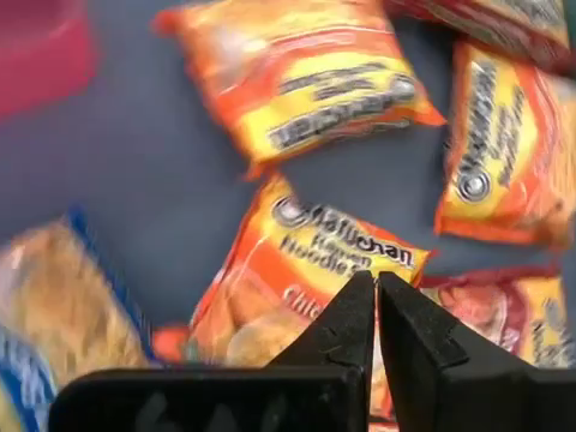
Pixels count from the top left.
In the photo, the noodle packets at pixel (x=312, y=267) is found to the left of the gripper.
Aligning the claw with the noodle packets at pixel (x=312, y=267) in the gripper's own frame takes 0.026 m left and 0.042 m down.
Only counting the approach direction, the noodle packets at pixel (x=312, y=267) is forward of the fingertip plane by 0.096 m.
